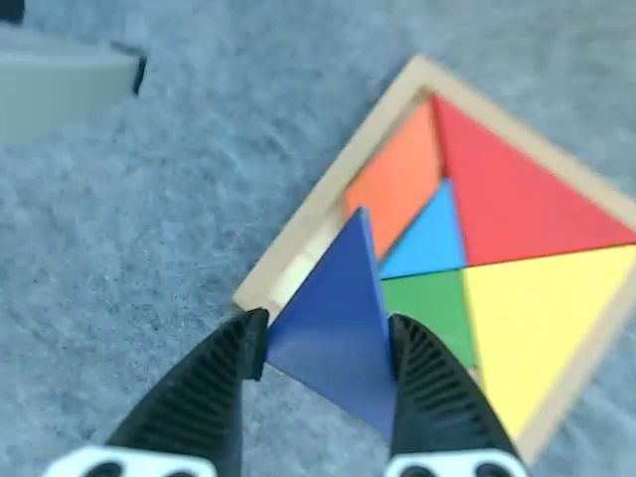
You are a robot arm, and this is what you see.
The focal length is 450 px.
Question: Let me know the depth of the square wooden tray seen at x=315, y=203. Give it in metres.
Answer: 0.170 m

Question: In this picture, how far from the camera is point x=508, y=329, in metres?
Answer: 0.169 m

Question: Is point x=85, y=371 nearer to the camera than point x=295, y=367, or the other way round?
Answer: point x=295, y=367

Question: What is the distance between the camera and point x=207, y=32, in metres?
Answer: 0.184 m

